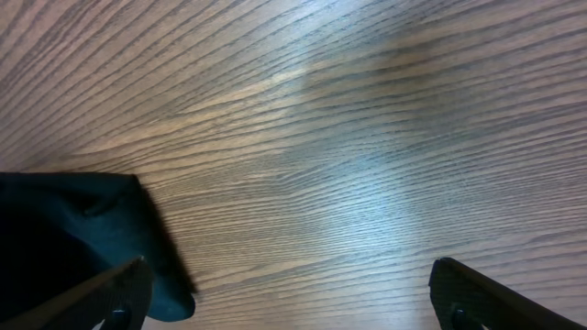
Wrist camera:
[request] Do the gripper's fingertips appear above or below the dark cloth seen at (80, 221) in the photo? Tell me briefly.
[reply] In the photo, the gripper's fingertips are below the dark cloth seen at (80, 221).
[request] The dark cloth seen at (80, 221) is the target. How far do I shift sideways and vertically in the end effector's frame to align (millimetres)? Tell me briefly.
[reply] Shift 201 mm left and 95 mm down.
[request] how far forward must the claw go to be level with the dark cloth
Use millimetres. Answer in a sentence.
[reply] Counting only the direction the gripper points, the dark cloth is ahead of the jaw tips by 158 mm.
